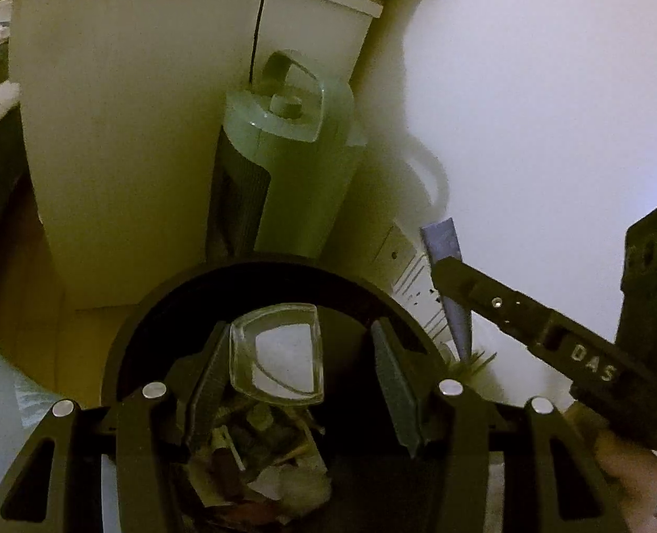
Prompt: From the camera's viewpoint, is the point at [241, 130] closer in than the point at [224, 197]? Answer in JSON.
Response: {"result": true}

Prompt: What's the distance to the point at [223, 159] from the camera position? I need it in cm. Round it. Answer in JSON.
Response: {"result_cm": 40}

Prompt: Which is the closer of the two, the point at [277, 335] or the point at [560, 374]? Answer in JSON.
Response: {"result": "point at [277, 335]"}

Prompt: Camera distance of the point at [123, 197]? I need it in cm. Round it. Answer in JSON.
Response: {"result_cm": 48}

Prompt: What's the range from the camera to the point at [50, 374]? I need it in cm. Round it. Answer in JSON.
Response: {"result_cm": 49}

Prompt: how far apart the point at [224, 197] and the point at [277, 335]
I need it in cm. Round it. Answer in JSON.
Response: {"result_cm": 37}

